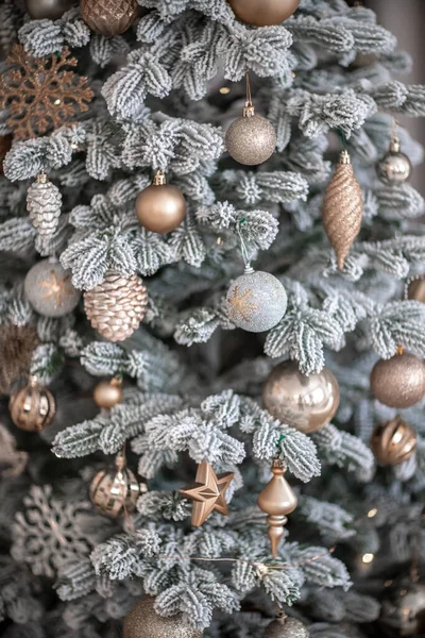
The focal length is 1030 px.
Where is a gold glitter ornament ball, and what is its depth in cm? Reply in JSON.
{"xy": [155, 623], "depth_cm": 105.1}
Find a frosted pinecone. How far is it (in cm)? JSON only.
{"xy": [116, 305], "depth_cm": 108.1}
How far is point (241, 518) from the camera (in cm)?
114.4
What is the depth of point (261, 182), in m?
1.06
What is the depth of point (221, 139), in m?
1.02
